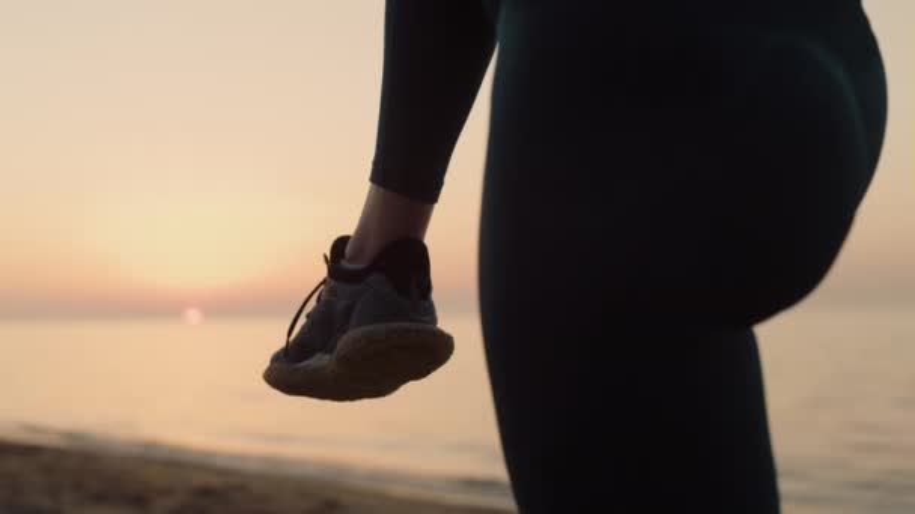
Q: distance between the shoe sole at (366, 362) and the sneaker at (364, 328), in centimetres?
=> 3.9 centimeters
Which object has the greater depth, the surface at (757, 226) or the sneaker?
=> the sneaker
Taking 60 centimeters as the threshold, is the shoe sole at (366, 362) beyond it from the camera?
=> yes
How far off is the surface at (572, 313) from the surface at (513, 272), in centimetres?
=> 4.7 centimeters
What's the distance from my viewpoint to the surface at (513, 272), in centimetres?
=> 100.2 centimeters
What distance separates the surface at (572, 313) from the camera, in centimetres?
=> 99.2 centimeters
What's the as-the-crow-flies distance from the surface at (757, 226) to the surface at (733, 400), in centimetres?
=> 11.8 centimeters
